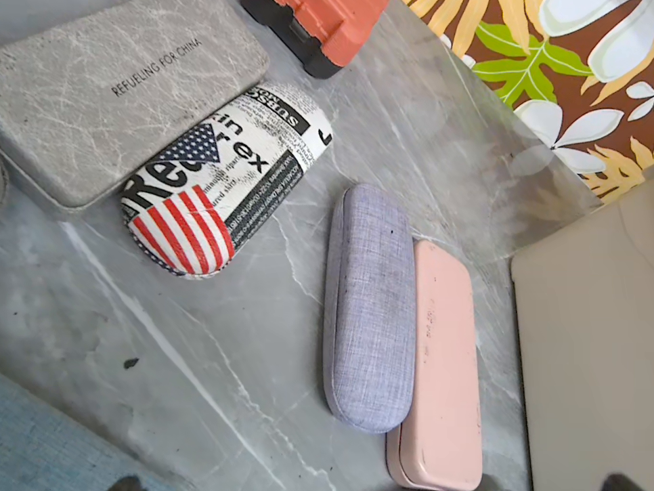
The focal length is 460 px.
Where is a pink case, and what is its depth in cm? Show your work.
Pixel: (434, 443)
Endpoints: (434, 244), (434, 489)
Span in the image = 489 - 244 = 245 px
True span ≈ 16.3 cm
Distance = focal length × true span / span in the image = 460 × 16.3 / 245 = 30.6 cm
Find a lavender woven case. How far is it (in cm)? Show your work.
Pixel: (371, 246)
Endpoints: (366, 431), (373, 187)
Span in the image = √((373 - 366)² + (431 - 187)²) = 244 px
True span ≈ 15.3 cm
Distance = focal length × true span / span in the image = 460 × 15.3 / 244 = 28.8 cm
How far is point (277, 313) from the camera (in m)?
0.28
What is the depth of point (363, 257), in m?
0.29
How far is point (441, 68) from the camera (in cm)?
55.9
